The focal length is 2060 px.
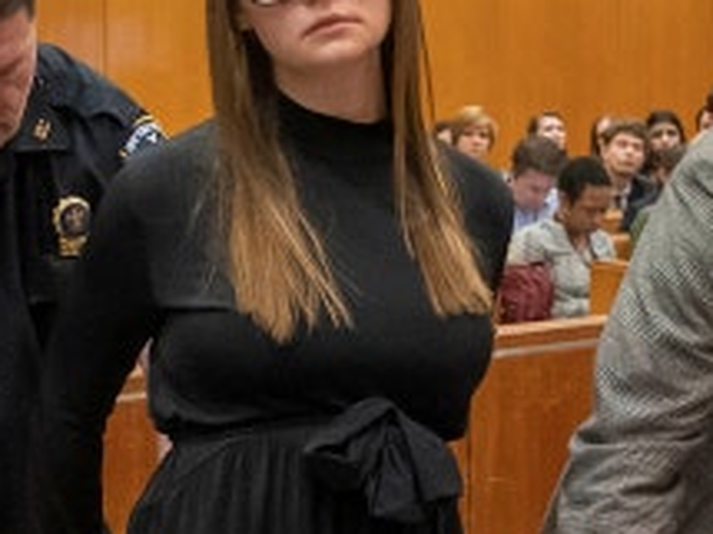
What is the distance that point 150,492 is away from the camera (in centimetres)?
179

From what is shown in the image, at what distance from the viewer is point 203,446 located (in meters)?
1.77

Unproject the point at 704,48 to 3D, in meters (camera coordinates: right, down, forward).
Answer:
(2.22, -1.39, 13.43)

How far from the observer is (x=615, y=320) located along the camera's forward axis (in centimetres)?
196

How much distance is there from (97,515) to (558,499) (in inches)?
17.5

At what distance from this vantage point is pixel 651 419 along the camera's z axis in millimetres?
1881

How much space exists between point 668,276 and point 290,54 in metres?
0.42

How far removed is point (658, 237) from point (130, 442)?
7.18 feet

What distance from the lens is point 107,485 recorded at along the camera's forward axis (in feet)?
13.0

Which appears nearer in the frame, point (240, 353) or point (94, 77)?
point (240, 353)

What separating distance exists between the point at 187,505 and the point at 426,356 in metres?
0.24

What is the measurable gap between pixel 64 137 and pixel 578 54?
1066 cm

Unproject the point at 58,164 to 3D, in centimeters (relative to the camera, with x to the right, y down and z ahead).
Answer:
(-35, -12, 239)

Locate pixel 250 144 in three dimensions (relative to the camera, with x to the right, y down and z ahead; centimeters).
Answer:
(-9, -11, 178)

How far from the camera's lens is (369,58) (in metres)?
1.82

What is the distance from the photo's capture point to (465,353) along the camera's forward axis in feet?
5.95

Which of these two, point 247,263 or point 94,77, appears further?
point 94,77

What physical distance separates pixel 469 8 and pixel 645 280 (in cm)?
1051

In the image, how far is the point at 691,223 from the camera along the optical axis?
1.94m

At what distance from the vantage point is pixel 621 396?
190 centimetres
